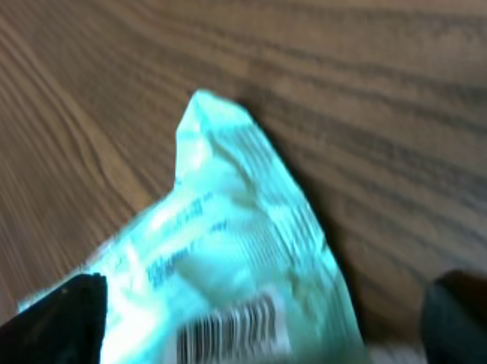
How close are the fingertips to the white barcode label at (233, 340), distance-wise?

About 11 millimeters from the white barcode label at (233, 340).

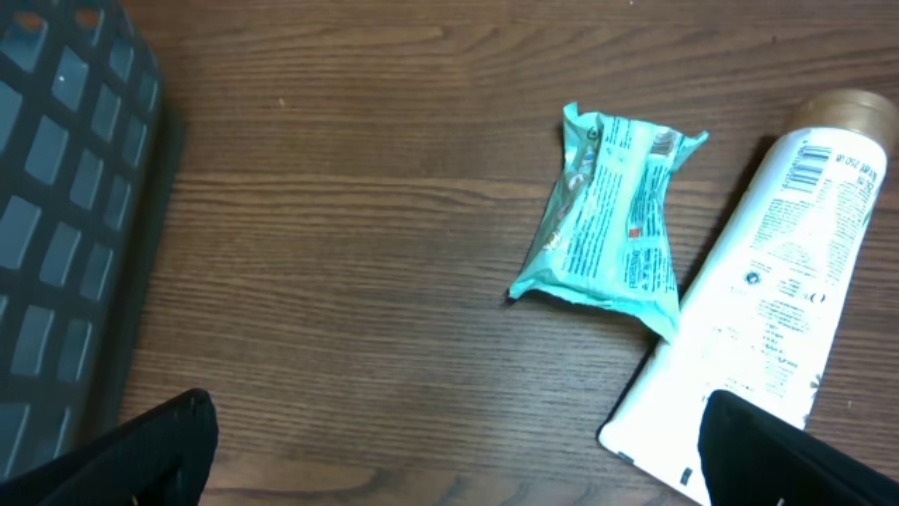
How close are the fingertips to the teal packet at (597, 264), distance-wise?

About 145 millimeters from the teal packet at (597, 264).

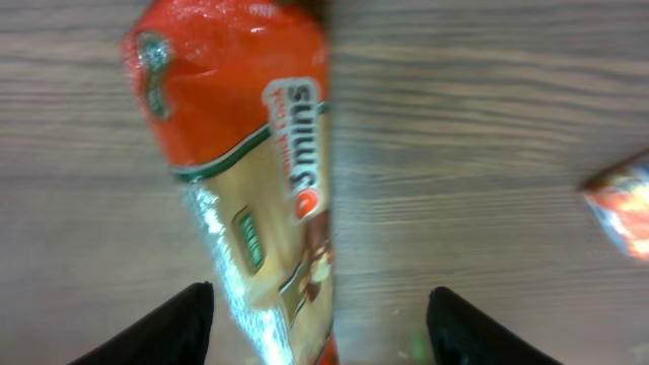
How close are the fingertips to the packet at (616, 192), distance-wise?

About 193 millimeters from the packet at (616, 192).

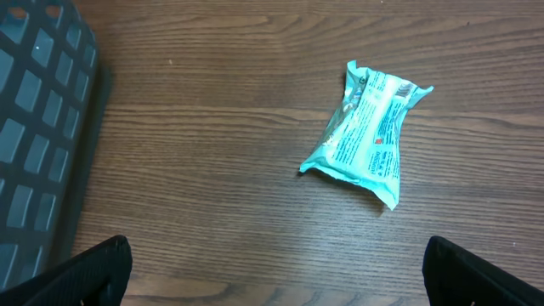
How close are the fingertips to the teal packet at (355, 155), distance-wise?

About 145 millimeters from the teal packet at (355, 155).

